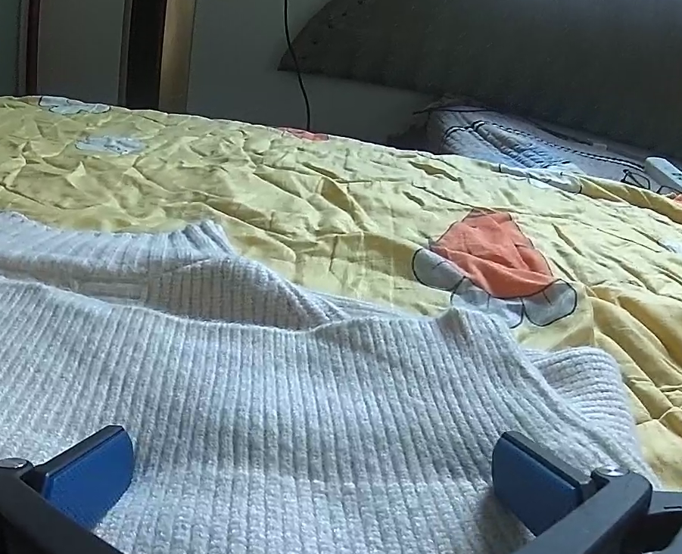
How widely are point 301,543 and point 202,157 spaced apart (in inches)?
16.89

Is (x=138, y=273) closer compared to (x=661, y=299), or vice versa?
(x=138, y=273)

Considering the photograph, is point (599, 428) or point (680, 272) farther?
point (680, 272)

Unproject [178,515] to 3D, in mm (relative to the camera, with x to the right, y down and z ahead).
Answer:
(-41, 59, 128)

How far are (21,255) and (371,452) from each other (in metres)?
0.202

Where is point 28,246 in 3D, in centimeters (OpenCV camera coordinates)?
(-16.1, -1.7, 26.0)

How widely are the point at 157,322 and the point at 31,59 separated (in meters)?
1.551

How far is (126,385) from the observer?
169 millimetres

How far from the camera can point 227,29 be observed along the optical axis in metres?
1.301

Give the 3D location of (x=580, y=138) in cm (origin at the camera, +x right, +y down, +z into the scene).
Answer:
(59.9, -35.1, 129.3)

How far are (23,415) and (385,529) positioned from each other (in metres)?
0.110

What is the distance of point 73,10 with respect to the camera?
51.98 inches

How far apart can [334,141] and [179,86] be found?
1.641 ft

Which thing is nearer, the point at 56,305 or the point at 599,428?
the point at 599,428

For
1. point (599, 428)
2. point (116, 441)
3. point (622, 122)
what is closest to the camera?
point (116, 441)

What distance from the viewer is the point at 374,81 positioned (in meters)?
1.353

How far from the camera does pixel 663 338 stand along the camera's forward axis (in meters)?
0.300

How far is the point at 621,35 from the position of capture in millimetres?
1253

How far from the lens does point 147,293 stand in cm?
24.2

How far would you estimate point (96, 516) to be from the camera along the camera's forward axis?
0.352ft

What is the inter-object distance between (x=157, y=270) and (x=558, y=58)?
4.456 feet

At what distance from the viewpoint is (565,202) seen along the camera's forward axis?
577 mm

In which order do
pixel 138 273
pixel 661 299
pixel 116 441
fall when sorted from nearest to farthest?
pixel 116 441 → pixel 138 273 → pixel 661 299
